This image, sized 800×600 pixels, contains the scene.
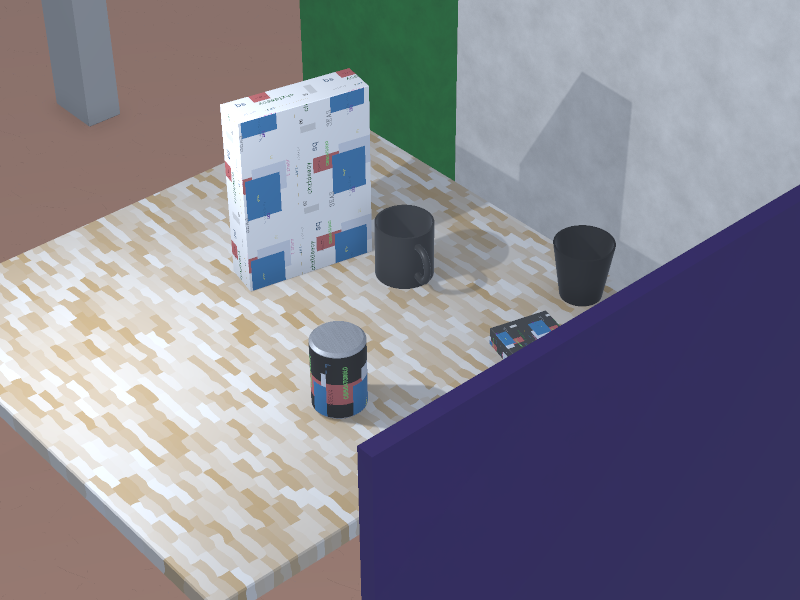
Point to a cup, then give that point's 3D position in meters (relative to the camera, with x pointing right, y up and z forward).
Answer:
[582,263], at (0.251, 0.050, 2.269)

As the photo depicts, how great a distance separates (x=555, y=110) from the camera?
108.95 inches

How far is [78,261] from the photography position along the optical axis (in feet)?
7.943

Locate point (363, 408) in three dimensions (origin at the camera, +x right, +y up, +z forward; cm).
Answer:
(-4.7, -14.1, 215.1)

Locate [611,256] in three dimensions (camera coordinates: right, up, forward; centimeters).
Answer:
(29.2, 6.0, 228.6)

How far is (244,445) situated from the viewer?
2.105 m

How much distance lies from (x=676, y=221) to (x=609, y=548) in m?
0.950

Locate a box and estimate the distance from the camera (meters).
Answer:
[298,177], 2.291 meters

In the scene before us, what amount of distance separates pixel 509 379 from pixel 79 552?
173.2 cm

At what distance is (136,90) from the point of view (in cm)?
438.9

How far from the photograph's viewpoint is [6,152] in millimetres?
4149

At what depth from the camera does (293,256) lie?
2.365m

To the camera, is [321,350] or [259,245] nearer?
[321,350]

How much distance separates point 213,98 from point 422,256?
2.166 meters

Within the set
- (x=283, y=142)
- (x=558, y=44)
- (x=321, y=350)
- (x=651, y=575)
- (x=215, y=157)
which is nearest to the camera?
(x=651, y=575)

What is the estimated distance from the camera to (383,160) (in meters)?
2.633

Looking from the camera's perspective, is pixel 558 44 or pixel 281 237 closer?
pixel 281 237

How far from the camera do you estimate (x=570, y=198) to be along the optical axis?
2.833 m

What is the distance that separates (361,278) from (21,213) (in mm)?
1775
